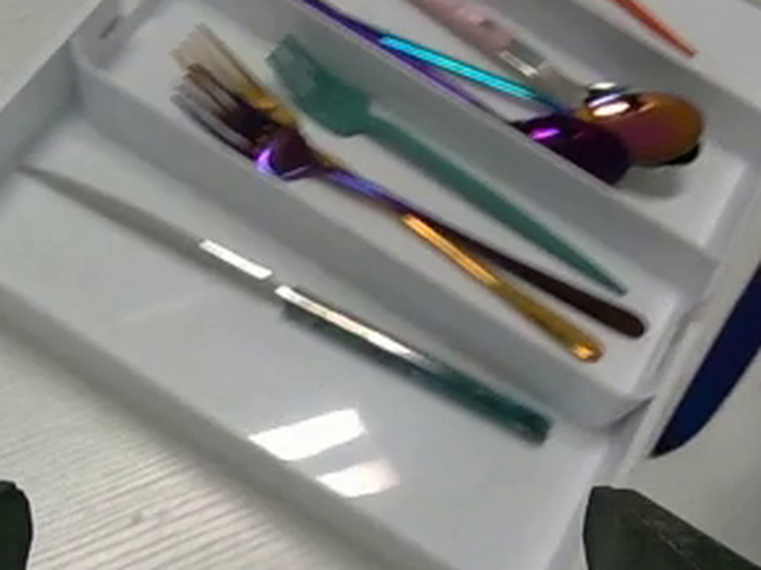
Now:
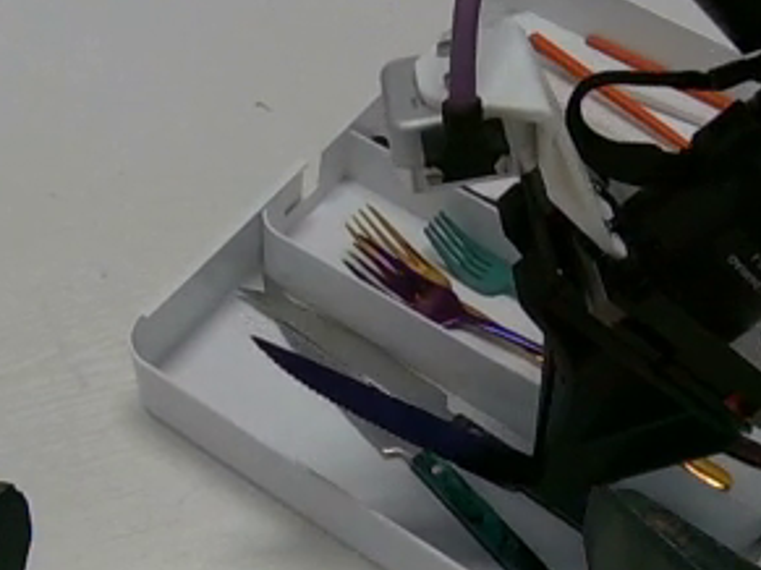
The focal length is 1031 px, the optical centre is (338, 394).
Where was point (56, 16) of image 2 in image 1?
out of view
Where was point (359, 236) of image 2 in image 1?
[191, 66]
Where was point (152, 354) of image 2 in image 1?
out of view
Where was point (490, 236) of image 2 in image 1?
[344, 66]
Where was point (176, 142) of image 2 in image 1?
out of view
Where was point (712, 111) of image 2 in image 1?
out of view
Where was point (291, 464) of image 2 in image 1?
[114, 357]
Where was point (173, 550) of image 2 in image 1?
out of view
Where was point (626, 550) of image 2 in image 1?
on the gripper
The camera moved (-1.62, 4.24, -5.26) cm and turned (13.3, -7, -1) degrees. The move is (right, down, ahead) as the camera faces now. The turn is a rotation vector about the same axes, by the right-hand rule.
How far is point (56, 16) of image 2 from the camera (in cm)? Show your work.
In image 1: out of view, so can't triangulate
Depth by eye: about 59.8 cm
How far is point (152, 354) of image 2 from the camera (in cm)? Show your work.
In image 1: out of view, so can't triangulate
Depth by eye: about 46.3 cm
